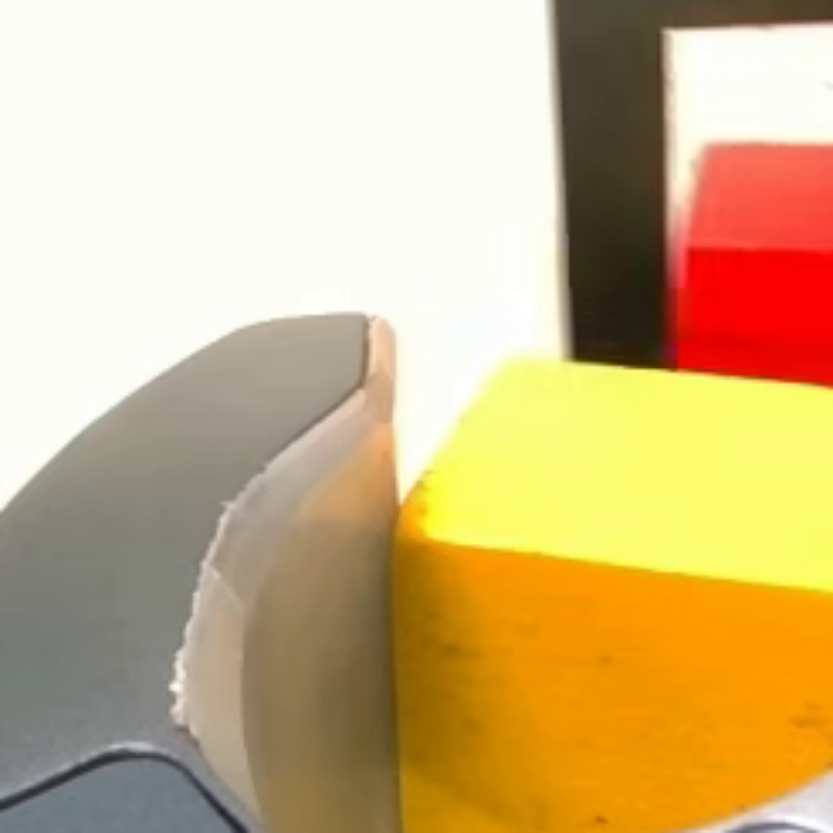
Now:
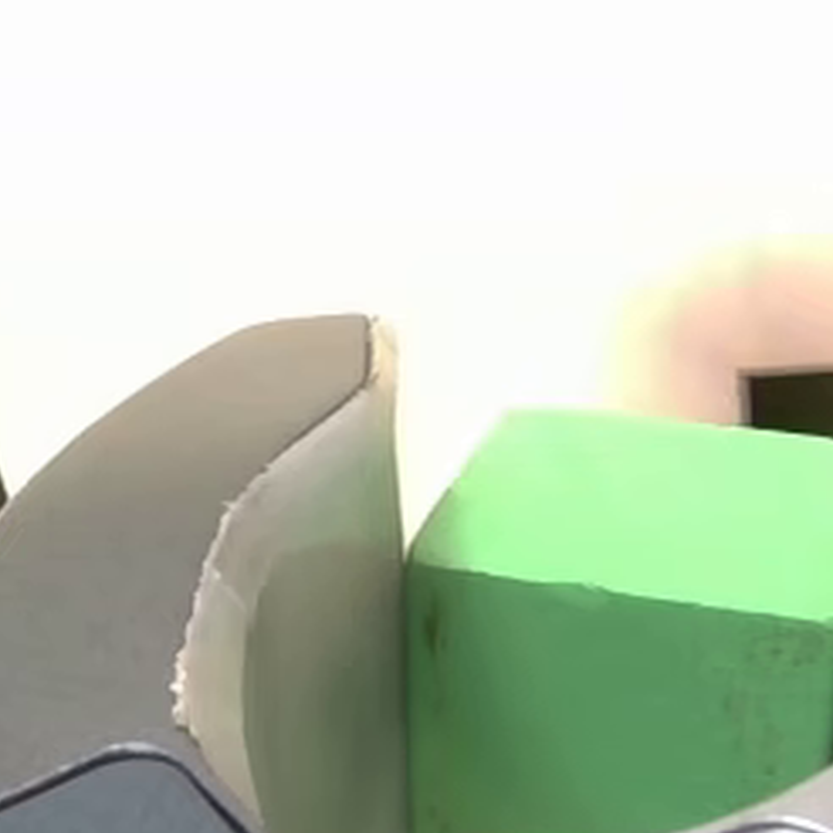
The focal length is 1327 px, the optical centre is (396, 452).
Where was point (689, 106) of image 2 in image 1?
out of view
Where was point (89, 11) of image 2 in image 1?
out of view
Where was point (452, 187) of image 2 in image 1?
out of view
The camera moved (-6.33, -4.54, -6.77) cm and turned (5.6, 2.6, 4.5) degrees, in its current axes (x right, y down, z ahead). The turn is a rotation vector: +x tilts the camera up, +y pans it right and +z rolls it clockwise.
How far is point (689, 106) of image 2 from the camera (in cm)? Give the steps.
In image 1: out of view, so can't triangulate
Depth: about 24.6 cm
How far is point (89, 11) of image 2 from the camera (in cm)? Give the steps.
In image 1: out of view, so can't triangulate
Depth: about 26.0 cm
